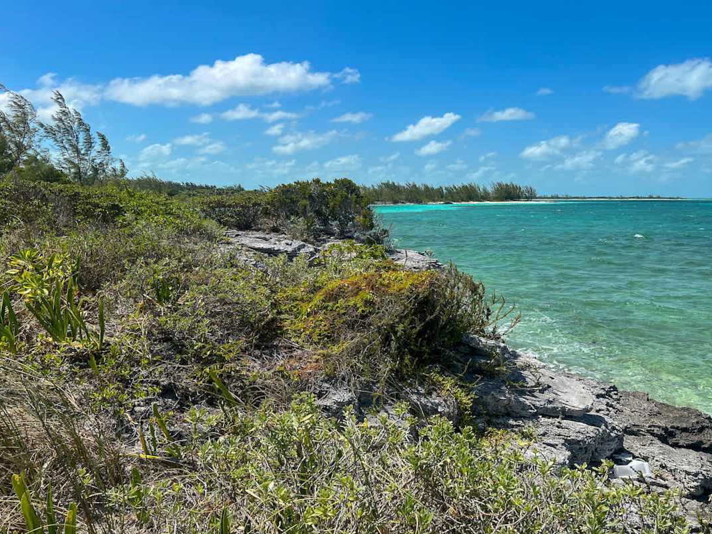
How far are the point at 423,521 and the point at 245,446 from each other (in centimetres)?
109

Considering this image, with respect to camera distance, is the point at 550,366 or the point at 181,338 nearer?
the point at 181,338

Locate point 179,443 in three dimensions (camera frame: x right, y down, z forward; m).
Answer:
(-1.11, 1.12, 2.87)

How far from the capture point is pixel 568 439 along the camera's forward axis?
3660 millimetres

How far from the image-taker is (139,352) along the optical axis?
3487mm

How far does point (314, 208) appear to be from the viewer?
46.8 ft

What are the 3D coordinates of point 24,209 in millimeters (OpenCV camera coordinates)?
(-5014, -865, 6969)

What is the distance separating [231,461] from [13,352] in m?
1.80

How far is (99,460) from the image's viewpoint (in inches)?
98.5

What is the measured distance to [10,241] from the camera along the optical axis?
17.2 ft

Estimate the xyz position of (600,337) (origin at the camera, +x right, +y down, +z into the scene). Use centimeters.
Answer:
(429, 123, 769)

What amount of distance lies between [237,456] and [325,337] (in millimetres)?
1738

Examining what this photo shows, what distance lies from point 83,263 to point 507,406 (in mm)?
4460

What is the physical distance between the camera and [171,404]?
3.26 m

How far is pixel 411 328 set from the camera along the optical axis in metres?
3.99

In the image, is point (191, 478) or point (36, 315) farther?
point (36, 315)

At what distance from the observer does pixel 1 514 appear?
7.08 ft

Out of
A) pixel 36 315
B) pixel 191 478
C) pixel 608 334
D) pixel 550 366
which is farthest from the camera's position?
pixel 608 334

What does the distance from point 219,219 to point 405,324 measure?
10.1 metres

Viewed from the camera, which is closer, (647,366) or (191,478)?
(191,478)

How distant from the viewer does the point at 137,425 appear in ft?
9.79

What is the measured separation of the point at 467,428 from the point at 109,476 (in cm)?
197

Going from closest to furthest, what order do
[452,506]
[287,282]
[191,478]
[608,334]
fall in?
1. [452,506]
2. [191,478]
3. [287,282]
4. [608,334]
